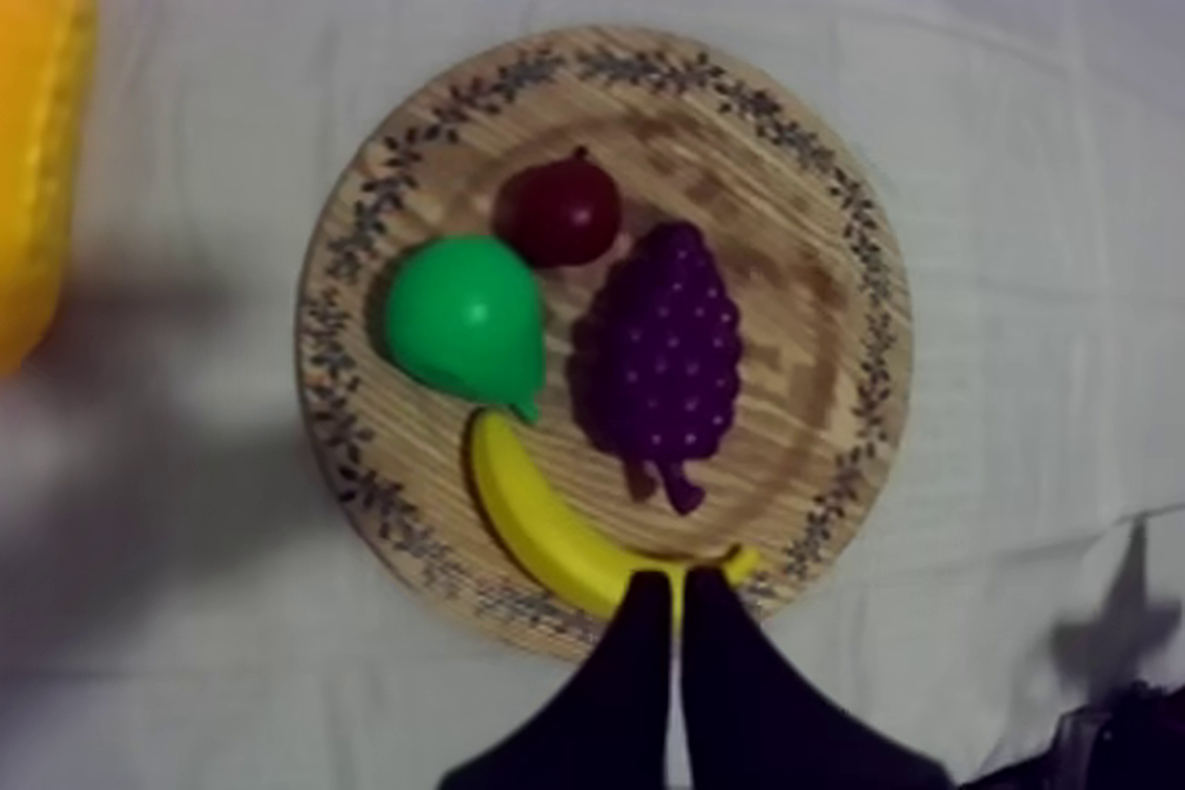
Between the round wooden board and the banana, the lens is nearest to the banana.
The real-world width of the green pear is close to 2.7in.
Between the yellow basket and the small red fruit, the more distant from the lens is the small red fruit.
